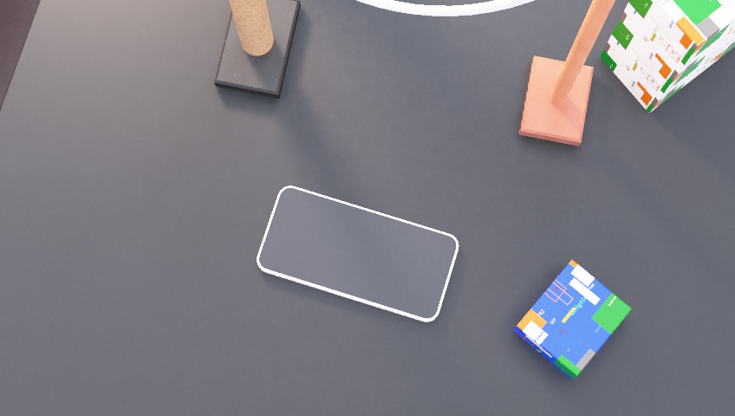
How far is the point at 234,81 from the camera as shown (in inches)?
42.18

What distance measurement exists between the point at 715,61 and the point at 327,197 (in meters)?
0.35

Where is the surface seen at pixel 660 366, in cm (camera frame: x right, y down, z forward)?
(23.9, 12.9, 103.2)

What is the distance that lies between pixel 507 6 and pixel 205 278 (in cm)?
34.6

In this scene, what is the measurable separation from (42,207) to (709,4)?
0.56 meters

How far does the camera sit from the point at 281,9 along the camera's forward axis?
108.6 cm

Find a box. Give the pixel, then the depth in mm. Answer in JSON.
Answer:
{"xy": [572, 320], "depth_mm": 1011}

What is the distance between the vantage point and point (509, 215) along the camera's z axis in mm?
1060

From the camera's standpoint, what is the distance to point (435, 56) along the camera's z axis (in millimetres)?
1092

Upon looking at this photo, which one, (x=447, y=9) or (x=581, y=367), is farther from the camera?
(x=581, y=367)

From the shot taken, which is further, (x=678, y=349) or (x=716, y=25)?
(x=678, y=349)

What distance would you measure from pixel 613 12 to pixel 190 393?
0.49 meters

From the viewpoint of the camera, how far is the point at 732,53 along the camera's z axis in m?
1.09

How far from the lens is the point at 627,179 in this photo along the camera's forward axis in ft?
3.50

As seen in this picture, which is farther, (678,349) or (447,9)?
(678,349)

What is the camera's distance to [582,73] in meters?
1.07

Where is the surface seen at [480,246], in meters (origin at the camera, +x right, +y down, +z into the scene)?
(0.094, 0.032, 1.055)

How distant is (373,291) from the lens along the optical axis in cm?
103.8
